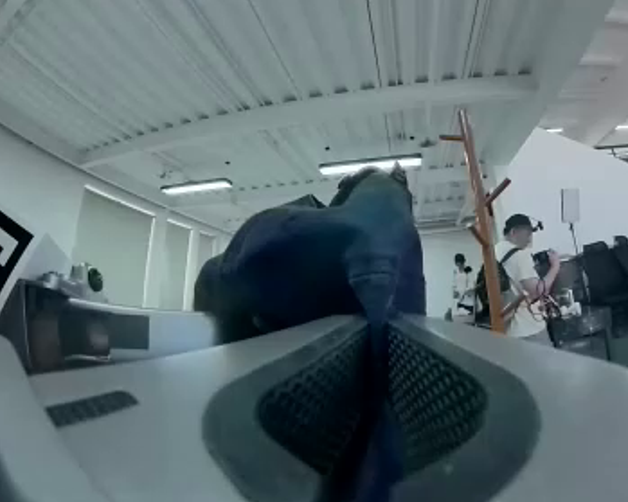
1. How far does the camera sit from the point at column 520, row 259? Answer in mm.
I'd estimate 1541 mm.
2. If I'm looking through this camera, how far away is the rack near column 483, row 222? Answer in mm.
It's 619 mm away.
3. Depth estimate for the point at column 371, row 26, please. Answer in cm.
I'd estimate 146.5 cm.
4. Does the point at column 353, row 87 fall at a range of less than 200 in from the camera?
yes
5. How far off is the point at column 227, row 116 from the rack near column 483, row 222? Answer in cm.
I'd say 279.1 cm.
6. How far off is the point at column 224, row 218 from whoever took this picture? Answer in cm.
Approximately 598.9 cm.
